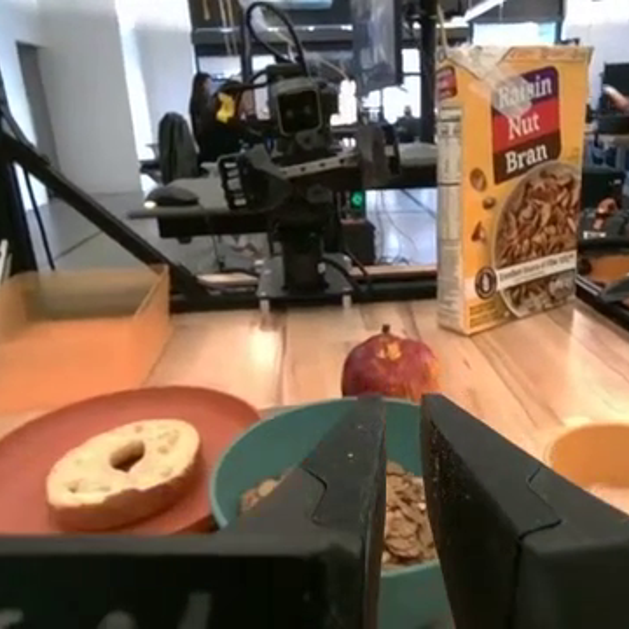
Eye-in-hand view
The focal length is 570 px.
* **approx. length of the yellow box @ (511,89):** 0.297 meters
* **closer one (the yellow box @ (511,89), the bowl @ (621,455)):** the bowl
